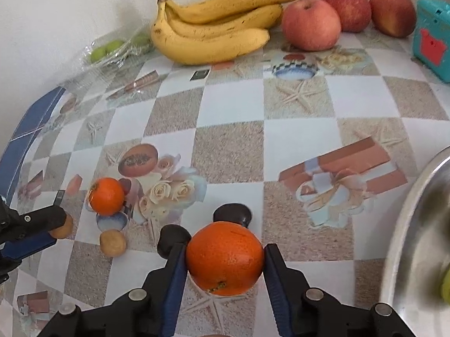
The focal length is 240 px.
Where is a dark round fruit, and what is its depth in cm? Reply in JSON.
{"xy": [232, 215], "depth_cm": 15.9}
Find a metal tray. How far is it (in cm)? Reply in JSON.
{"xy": [413, 217], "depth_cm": 11.1}
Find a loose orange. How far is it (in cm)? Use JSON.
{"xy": [106, 196], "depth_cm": 19.5}
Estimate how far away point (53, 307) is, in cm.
18.9
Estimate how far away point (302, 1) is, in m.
0.204
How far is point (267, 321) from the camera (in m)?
0.138
